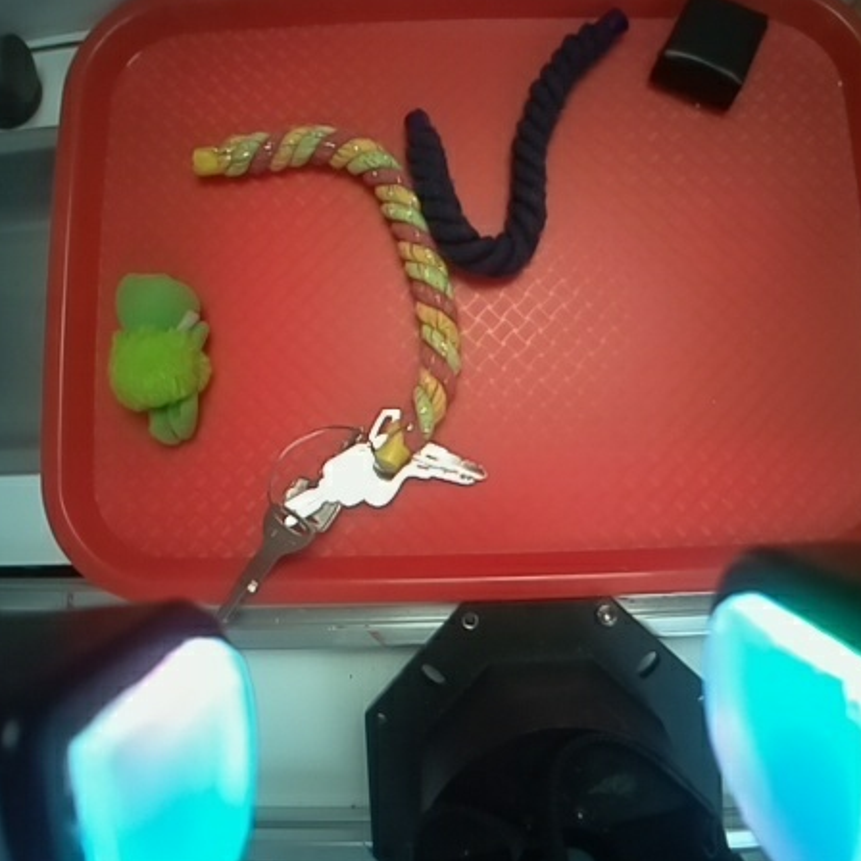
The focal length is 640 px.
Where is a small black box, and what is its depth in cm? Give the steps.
Position in the image: (706, 49)
Edges: (687, 101), (729, 2)
Size in pixels = √((729 - 687)² + (101 - 2)²) = 108 px
True size ≈ 5.4 cm
Depth = focal length × true size / size in pixels = 640 × 5.4 / 108 = 32.0 cm
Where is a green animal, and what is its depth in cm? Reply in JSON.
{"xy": [164, 356], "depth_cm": 28.7}
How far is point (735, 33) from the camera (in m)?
0.304
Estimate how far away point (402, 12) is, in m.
0.318
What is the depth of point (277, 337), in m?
0.305
